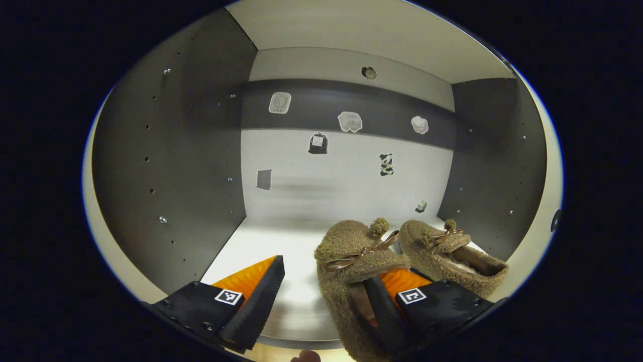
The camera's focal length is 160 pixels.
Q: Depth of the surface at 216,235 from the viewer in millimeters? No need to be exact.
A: Roughly 209 millimetres
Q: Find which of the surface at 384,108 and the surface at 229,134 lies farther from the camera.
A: The surface at 384,108
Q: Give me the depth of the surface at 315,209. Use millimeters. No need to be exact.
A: Roughly 361 millimetres
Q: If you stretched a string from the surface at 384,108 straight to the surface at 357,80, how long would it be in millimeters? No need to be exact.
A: Roughly 91 millimetres
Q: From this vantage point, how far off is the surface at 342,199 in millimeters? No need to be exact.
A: Roughly 356 millimetres
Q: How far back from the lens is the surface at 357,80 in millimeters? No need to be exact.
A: Roughly 268 millimetres
